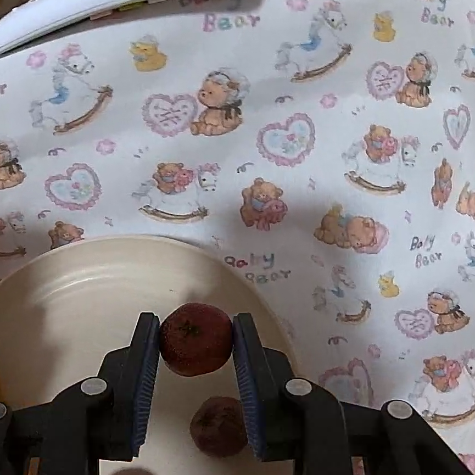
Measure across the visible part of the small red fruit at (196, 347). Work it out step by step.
Physical size ≈ 2.7 cm
Opposite edges: (196, 302), (196, 375)
Size in pixels = 375 − 302 = 73 px
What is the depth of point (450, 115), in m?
0.17
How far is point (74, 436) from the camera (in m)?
0.06
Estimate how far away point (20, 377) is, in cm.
16.1
